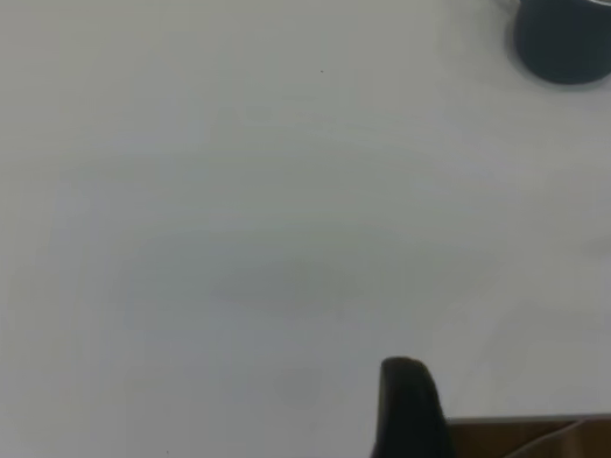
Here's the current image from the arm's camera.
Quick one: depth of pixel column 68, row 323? Roughly 47.6 centimetres
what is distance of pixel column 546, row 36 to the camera Roughly 54.3 centimetres
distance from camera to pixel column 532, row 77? Roughly 58.2 centimetres
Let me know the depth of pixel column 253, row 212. Roughly 51.9 centimetres
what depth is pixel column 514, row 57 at Roughly 59.0 centimetres
